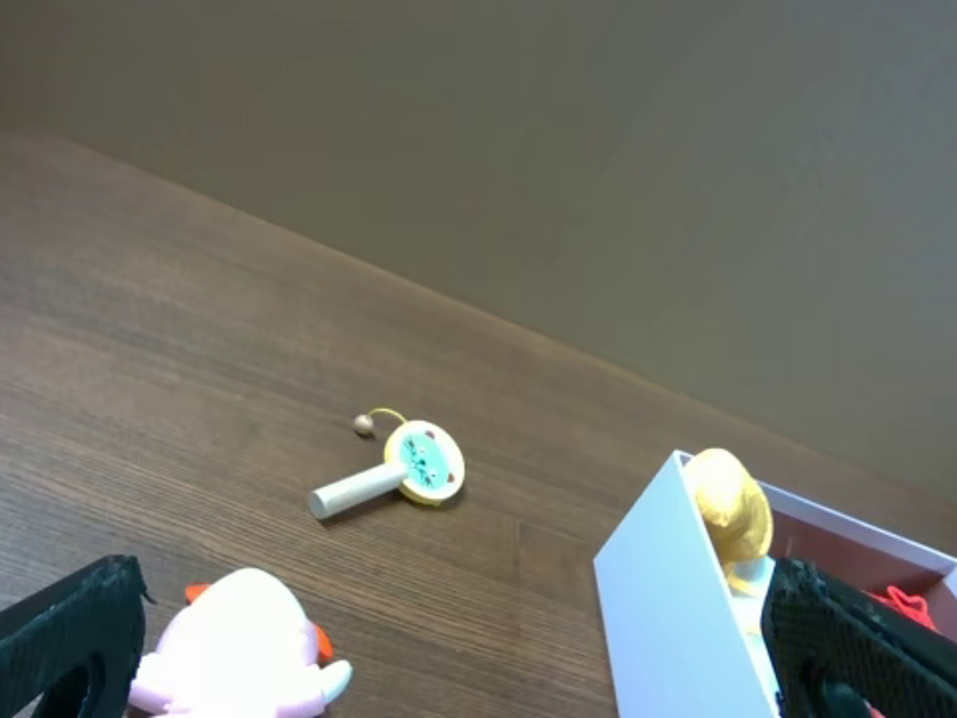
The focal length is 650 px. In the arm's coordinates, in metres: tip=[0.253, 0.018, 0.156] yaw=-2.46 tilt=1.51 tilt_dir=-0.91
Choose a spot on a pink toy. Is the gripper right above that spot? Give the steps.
Pink toy: pixel (232, 667)
Where the gripper would land: below the picture
Gap right in the picture ≈ -0.023 m
Gap up in the picture ≈ 0.065 m
Picture right, in the arm's axes = (cos(yaw), sin(yaw)) = (cos(-2.46), sin(-2.46)) = (-0.777, -0.630)
Picture up, in the arm's axes = (-sin(yaw), cos(yaw)) = (0.630, -0.777)
Move = gap right × picture right + gap up × picture up = -0.023 × (-0.777, -0.630) + 0.065 × (0.630, -0.777) = (0.059, -0.036) m
New position = tip + move = (0.253, 0.018) + (0.059, -0.036) = (0.312, -0.018) m
Length of the move = √(0.059² + (-0.036)²) = 0.069 m
Lined up (within 0.02 m)? 0.069 ≥ 0.02, so no
